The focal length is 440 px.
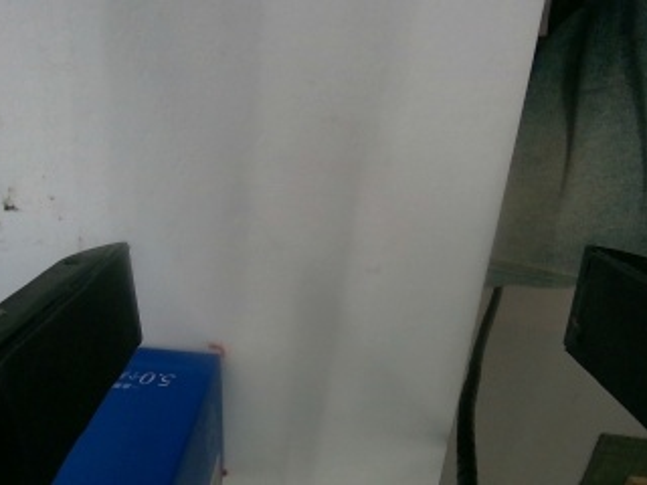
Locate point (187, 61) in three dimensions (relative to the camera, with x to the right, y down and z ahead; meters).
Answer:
(-0.064, -0.085, 0.203)

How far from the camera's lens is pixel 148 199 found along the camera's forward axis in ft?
0.74

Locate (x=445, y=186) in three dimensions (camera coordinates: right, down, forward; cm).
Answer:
(6.1, -2.8, 22.4)

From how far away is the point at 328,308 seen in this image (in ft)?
0.81

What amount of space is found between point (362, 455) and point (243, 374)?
94mm

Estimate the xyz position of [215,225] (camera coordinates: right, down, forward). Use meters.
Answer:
(-0.057, -0.009, 0.229)

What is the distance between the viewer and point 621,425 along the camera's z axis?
1119 mm

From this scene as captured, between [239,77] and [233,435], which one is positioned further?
[233,435]

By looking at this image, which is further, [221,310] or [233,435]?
[233,435]

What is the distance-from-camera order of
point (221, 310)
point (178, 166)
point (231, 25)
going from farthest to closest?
point (221, 310) > point (178, 166) > point (231, 25)

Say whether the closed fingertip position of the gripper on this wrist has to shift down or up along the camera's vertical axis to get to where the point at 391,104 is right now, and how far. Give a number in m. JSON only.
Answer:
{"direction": "up", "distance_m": 0.074}

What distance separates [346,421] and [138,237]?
0.541ft

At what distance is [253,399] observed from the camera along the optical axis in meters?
0.27

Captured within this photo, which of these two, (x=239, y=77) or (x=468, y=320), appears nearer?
(x=239, y=77)

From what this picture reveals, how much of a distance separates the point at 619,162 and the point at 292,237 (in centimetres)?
25.5

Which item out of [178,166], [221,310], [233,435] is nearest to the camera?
[178,166]

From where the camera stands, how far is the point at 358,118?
0.696ft

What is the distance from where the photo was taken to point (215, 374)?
9.55 inches

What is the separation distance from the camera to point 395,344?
0.25m

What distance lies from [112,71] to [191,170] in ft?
0.19

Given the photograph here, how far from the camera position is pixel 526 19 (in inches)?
7.85

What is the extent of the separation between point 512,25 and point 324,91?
8.9cm

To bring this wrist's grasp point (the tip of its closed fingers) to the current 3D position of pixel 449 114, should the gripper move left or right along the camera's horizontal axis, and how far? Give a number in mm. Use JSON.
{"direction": "right", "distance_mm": 55}

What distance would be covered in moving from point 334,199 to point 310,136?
0.03 meters

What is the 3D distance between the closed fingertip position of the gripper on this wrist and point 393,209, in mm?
120

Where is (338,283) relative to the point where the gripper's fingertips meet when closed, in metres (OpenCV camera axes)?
(0.003, 0.015, 0.127)

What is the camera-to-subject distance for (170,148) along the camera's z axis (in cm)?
21.6
